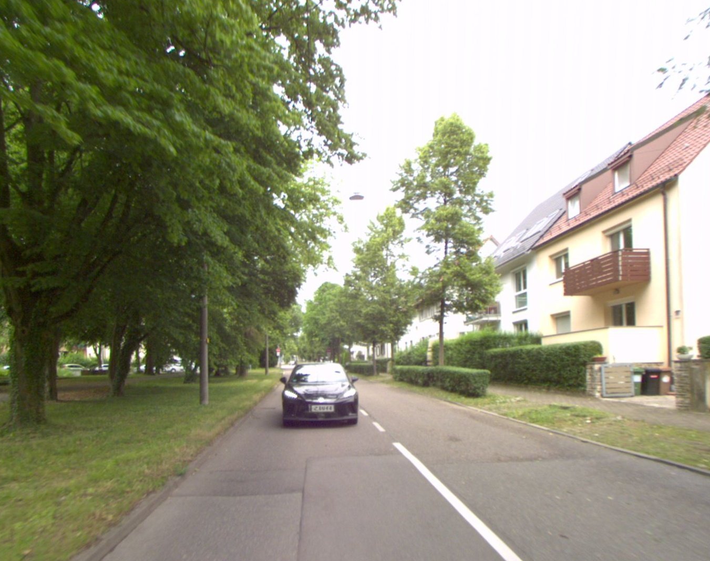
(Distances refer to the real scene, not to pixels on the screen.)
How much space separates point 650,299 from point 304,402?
13623 mm

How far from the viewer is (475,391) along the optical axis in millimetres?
16255

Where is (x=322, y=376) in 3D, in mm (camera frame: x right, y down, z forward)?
(-962, 2840, 13812)

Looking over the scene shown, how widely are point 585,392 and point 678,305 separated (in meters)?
4.00

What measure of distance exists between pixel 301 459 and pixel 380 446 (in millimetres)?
1735

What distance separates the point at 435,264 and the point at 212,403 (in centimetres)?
1091

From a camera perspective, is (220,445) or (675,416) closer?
(220,445)

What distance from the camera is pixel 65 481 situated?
588cm

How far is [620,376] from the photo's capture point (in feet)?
50.3

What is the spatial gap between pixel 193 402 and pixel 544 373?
13.5 meters

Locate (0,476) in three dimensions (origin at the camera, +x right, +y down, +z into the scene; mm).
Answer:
(-5160, 2814, 6270)

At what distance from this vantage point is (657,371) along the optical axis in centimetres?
1558

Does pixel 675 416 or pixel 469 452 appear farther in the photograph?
pixel 675 416

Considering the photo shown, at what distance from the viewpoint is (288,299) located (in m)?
23.4

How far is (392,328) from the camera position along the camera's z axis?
1154 inches

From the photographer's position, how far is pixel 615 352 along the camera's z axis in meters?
16.3

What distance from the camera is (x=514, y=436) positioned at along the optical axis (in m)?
9.50

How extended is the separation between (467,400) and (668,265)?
25.8 feet

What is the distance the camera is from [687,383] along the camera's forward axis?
11.9 m

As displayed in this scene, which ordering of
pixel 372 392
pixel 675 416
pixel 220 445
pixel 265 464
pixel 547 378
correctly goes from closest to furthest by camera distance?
1. pixel 265 464
2. pixel 220 445
3. pixel 675 416
4. pixel 547 378
5. pixel 372 392

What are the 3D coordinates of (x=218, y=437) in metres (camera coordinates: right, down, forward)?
(-2.76, 3.15, 9.13)

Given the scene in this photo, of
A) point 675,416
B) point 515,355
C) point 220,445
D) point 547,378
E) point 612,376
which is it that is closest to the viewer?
point 220,445

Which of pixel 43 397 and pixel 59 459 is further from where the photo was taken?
pixel 43 397
